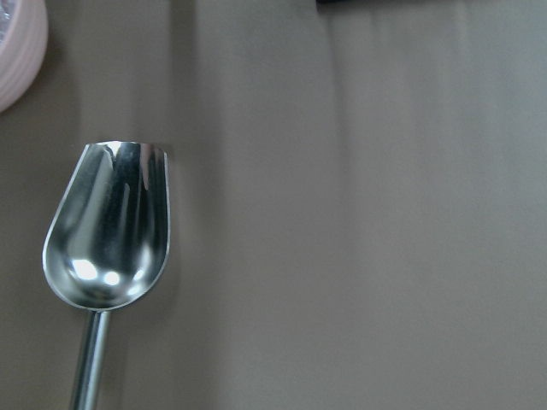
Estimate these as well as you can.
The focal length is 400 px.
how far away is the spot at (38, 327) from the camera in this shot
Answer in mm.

341mm

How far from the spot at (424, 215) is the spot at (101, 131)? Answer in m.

0.301m

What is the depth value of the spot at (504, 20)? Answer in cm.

37.1cm

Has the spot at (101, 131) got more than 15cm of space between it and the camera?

yes

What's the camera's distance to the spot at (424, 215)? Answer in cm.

35.2cm

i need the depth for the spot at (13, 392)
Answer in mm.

335mm

